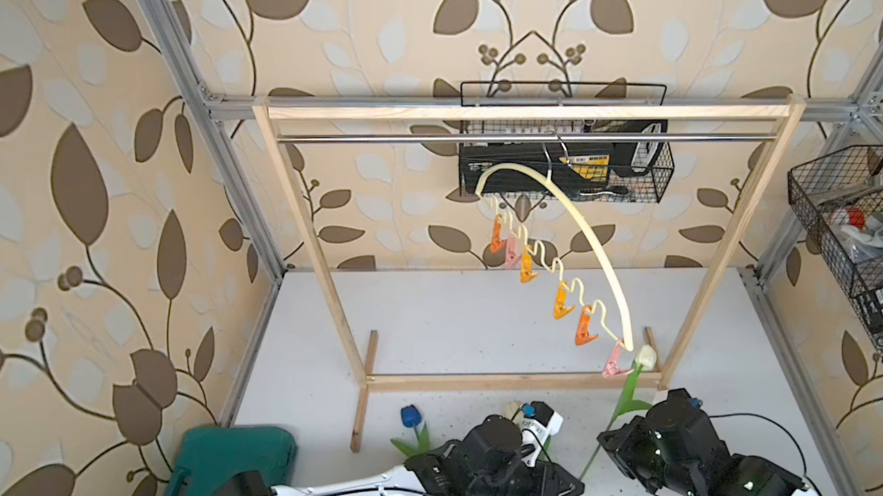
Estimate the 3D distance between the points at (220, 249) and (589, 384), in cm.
79.2
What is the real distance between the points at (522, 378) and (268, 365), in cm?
54.5
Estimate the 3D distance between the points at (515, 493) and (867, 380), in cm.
71.9
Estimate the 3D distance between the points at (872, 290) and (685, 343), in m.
0.275
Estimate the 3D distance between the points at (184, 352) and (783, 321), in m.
1.266
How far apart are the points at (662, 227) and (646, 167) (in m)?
0.273
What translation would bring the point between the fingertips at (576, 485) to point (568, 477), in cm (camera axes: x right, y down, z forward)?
-1.7, -2.3, -3.6
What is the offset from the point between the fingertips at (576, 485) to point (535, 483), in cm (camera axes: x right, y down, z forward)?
-6.8, -2.7, -7.4
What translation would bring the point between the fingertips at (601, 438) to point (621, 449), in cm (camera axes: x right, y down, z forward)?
0.3, -1.0, -11.1
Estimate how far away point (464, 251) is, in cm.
122.7
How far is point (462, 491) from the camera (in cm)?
63.6
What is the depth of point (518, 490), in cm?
68.6
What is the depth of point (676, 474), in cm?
62.5
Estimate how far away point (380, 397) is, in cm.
101.2
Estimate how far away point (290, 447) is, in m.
0.915
